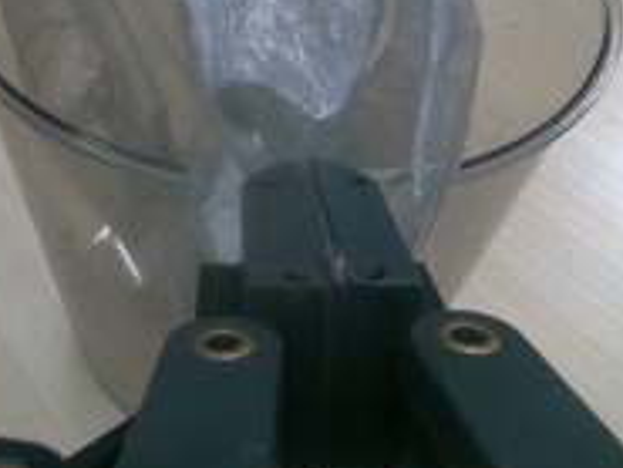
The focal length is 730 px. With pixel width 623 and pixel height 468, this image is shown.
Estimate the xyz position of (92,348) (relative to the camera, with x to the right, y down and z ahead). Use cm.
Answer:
(-7.3, 3.8, 24.3)

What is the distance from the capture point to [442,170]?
13.3cm

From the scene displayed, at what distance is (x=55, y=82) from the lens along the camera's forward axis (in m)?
0.15

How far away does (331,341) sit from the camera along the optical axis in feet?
0.27

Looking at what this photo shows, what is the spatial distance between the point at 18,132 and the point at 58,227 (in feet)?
0.13

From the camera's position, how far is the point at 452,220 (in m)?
0.16

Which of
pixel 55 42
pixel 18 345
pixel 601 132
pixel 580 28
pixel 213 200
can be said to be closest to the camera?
pixel 213 200

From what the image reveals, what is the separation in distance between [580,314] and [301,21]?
0.23 metres

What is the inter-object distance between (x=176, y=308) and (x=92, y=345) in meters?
0.09

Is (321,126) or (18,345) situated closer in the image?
(321,126)

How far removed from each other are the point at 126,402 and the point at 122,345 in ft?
0.17

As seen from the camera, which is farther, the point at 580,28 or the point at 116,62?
the point at 580,28

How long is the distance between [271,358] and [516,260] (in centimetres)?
28.0

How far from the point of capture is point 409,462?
3.07 inches

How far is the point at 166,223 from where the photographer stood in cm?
13.3

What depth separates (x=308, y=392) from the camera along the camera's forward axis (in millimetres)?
81

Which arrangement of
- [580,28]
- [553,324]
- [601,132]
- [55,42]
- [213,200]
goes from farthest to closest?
[601,132] > [553,324] > [580,28] > [55,42] > [213,200]

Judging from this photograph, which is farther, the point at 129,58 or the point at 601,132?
the point at 601,132

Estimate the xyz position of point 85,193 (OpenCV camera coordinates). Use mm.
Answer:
(-44, -8, 140)

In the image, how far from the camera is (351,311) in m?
0.08

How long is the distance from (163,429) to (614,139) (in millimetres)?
376

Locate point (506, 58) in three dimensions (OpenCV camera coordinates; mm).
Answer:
(59, -54, 226)

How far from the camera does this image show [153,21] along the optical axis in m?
0.12
